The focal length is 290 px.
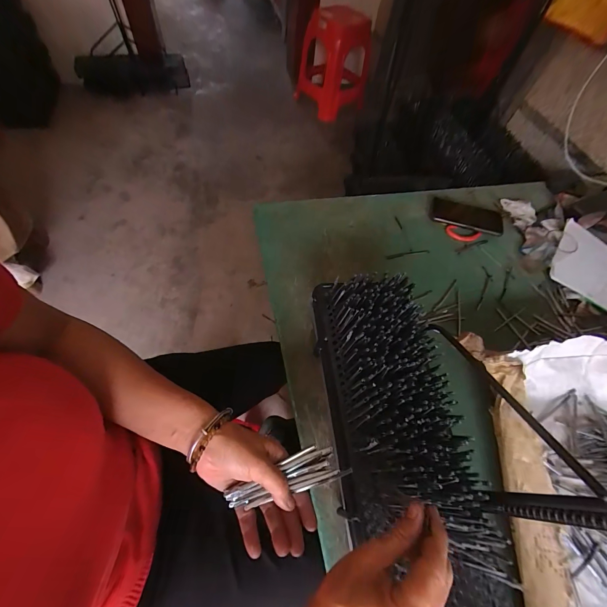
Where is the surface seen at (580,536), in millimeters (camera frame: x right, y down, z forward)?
(373, 313, 392)

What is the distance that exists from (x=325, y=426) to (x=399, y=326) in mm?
184

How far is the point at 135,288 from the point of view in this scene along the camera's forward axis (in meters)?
1.276

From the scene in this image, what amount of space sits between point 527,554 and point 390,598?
0.899 ft

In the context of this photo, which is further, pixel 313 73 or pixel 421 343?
pixel 313 73

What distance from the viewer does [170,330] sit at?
114.6cm

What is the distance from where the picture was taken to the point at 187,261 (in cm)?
136.4

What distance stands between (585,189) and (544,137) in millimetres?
398

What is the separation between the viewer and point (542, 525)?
352 mm

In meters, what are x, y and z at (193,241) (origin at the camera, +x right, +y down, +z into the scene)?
(-0.540, -0.301, 1.428)

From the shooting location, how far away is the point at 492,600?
11.49 inches

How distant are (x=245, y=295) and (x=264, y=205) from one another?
625 mm

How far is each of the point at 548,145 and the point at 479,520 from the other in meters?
1.292

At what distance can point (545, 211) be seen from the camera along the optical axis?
2.511 ft

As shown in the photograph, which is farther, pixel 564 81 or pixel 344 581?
pixel 564 81

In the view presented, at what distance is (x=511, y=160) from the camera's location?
44.31 inches

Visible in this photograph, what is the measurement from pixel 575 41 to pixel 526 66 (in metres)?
0.124

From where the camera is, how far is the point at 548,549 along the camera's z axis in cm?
34.0

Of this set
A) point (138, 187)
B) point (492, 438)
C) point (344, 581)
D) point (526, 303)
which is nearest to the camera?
point (344, 581)

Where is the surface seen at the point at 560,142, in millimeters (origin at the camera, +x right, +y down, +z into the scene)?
(886, -555, 1006)

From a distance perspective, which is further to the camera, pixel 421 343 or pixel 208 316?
pixel 208 316

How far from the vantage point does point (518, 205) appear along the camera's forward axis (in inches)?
28.97

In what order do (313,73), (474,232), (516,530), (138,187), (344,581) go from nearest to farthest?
(344,581) → (516,530) → (474,232) → (138,187) → (313,73)
